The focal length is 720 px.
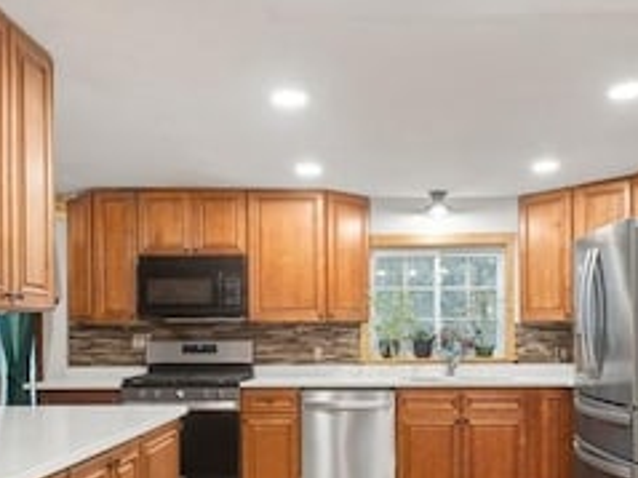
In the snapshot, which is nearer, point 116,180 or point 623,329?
point 623,329

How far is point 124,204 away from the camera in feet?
16.3

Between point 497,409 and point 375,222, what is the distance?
171cm

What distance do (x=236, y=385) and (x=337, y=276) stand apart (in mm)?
1025

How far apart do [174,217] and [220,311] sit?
0.71 metres

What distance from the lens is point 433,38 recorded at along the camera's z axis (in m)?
2.58

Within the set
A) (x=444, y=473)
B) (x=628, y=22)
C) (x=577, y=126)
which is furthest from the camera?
(x=444, y=473)

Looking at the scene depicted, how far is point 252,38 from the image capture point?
8.46 ft

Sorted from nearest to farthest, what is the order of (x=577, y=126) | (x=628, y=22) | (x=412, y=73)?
(x=628, y=22) → (x=412, y=73) → (x=577, y=126)

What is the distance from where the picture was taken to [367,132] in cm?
368

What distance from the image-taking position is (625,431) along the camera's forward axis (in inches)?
127

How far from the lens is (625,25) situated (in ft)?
7.95

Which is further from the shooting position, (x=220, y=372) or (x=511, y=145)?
(x=220, y=372)

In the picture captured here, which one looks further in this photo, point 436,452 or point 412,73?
point 436,452

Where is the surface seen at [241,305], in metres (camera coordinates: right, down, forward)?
(-0.51, 0.47, 4.81)

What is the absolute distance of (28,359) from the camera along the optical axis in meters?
4.96

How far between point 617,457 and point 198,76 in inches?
100

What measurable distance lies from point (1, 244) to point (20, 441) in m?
0.64

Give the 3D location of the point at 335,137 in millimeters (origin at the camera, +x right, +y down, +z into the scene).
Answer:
(91, -488, 3790)

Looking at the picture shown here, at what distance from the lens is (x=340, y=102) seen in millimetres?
3253

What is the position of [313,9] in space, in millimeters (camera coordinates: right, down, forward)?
(-8, -594, 2043)

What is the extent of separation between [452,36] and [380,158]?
166cm

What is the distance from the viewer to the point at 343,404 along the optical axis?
4.44 meters
